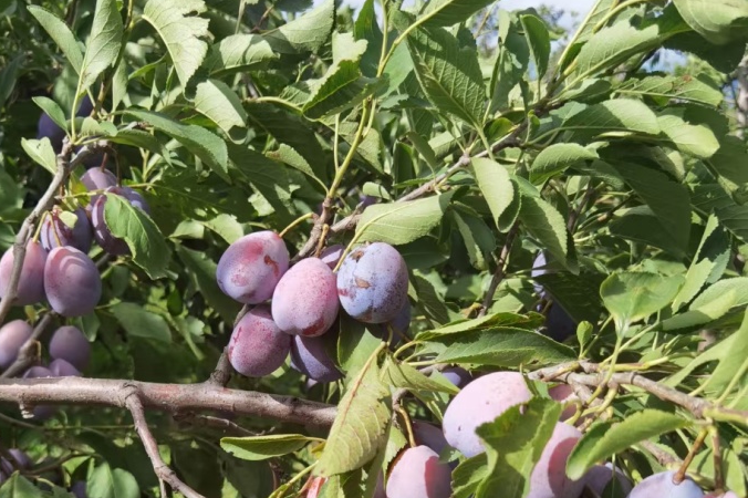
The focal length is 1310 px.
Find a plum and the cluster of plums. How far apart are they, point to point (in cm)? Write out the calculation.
Plum: at (552, 480), depth ~ 49.2 cm
Cluster of plums: at (305, 301), depth ~ 62.3 cm
Gap in the image plane ~ 12.3 cm
Depth gap = 62.3 - 49.2 = 13.1 cm
Straight-line distance = sqrt(gap in the image plane**2 + depth gap**2) = sqrt(12.3**2 + 13.1**2) = 18.0 cm
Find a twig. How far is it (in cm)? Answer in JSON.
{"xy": [173, 476], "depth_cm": 62.1}
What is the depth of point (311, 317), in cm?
62.6
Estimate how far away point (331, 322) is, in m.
0.633
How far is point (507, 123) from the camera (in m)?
0.622
